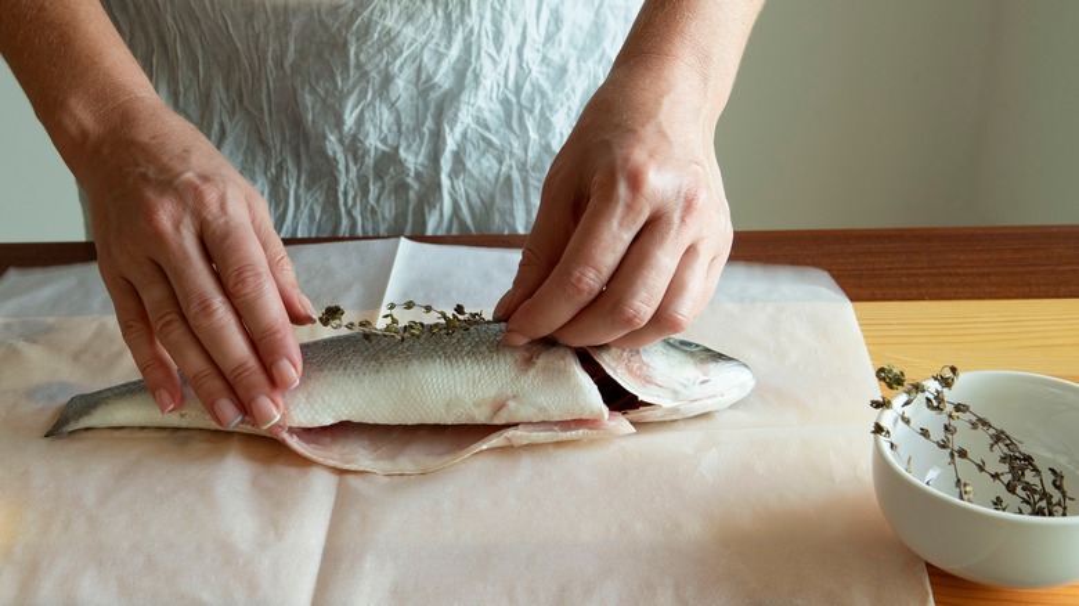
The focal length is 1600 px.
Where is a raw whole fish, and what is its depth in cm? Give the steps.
Position in the image: (450, 396)
Edges: (46, 435), (749, 379)
Size in pixels = sqrt((749 - 46)^2 + (435 - 379)^2) = 705 px
Actual size: about 33.5 cm
Depth = focal length * actual size / size in pixels = 1600 * 33.5 / 705 = 76.0 cm
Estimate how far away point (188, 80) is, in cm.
93.6
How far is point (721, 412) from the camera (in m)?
0.776
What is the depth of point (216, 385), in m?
0.735
